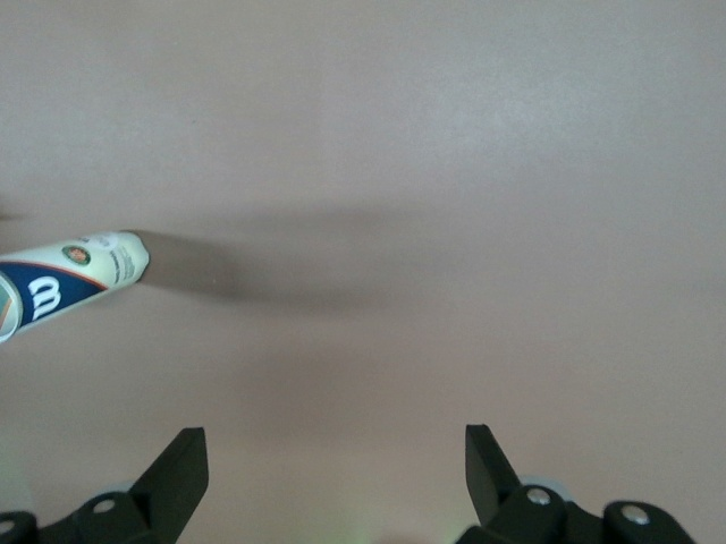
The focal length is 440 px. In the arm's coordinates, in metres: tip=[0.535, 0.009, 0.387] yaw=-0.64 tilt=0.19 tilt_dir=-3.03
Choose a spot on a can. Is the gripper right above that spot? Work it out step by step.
Can: pixel (49, 280)
Going straight down, the gripper lands at: (397, 244)
Gap right in the picture ≈ -0.325 m
Gap up in the picture ≈ -0.007 m
Picture right, in the arm's axes = (cos(yaw), sin(yaw)) = (cos(-0.64), sin(-0.64)) = (0.802, -0.597)
Picture up, in the arm's axes = (-sin(yaw), cos(yaw)) = (0.597, 0.802)
Move = gap right × picture right + gap up × picture up = -0.325 × (0.802, -0.597) + (-0.007) × (0.597, 0.802) = (-0.265, 0.188) m
New position = tip + move = (0.535, 0.009) + (-0.265, 0.188) = (0.270, 0.197) m
Distance to move = √((-0.265)² + 0.188²) = 0.325 m
Lined up (within 0.02 m)? 0.325 ≥ 0.02, so no
